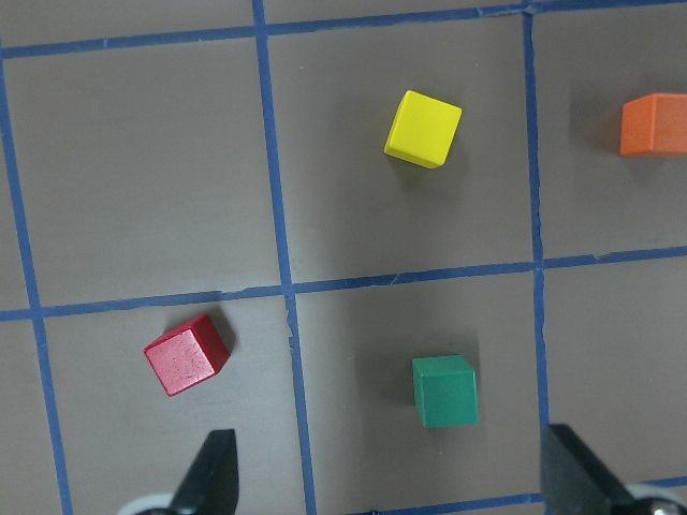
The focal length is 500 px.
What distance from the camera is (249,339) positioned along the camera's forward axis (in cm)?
48.0

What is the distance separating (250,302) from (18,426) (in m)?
0.259

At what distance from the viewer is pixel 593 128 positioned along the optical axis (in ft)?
1.530

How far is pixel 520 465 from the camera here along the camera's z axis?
50.0 centimetres

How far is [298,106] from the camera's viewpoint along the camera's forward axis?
1.499 feet

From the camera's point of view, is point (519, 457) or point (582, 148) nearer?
point (582, 148)

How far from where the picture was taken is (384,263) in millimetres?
475

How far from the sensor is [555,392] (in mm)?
493

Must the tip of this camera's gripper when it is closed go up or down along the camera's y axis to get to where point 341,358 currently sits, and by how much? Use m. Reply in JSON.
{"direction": "down", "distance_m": 0.041}

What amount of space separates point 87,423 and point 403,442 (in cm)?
31.0

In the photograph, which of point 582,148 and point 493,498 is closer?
point 582,148

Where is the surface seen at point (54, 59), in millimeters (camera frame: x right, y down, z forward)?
(-266, -178, 446)

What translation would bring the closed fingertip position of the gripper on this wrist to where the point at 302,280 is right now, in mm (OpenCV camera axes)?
(-56, -36, 314)

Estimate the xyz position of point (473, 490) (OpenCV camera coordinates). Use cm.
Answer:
(12.7, 23.7, 50.1)

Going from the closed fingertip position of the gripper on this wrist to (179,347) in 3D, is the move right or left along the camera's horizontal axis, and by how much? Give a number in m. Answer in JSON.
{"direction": "left", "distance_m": 0.157}

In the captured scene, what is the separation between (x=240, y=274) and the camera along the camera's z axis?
472mm

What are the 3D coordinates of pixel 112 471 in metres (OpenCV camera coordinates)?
(-0.233, 0.213, 0.489)

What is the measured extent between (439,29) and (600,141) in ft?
0.604

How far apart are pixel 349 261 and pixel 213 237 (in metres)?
0.130

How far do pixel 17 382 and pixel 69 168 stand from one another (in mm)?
213

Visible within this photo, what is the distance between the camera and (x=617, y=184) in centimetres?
47.3

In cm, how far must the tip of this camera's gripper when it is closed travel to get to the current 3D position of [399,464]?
36.9

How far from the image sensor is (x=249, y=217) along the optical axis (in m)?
0.467

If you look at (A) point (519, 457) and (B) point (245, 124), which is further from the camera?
(A) point (519, 457)

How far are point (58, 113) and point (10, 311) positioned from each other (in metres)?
0.193
